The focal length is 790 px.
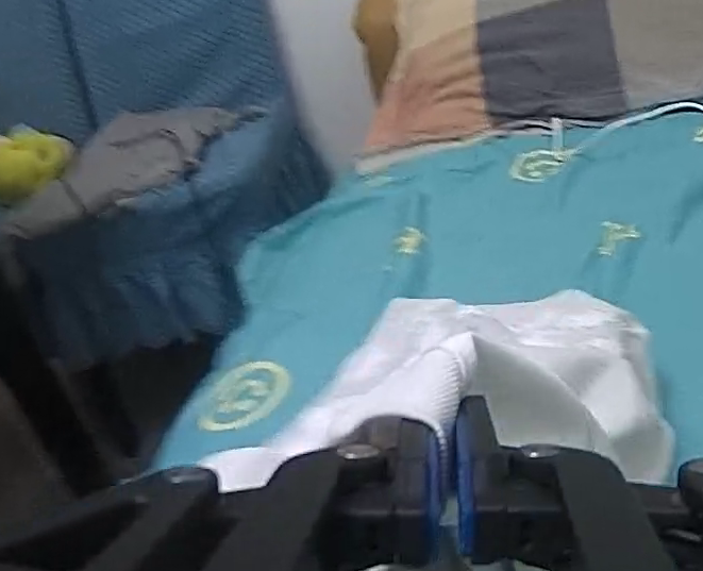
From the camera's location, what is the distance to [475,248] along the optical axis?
2.283 ft

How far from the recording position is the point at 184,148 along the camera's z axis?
3.604 feet

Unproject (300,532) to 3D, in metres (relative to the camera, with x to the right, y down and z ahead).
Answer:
(-0.006, 0.025, 0.079)

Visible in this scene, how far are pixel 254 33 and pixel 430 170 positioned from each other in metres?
0.612

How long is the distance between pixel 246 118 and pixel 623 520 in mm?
1222

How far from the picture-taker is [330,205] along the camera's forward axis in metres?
0.858

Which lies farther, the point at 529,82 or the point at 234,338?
the point at 529,82

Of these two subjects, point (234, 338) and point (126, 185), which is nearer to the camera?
point (234, 338)

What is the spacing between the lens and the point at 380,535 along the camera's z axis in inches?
3.69

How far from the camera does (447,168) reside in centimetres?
85.9

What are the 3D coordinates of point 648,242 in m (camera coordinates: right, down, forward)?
(0.242, -0.033, 0.615)

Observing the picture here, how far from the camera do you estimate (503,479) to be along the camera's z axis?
0.327 feet

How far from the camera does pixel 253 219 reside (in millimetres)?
1081

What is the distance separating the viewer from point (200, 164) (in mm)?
1091

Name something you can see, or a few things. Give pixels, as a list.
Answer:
- white garment (530, 355)

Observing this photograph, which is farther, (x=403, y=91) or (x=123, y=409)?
(x=123, y=409)

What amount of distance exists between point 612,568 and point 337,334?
575 millimetres

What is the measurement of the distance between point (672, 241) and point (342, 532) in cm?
58.0
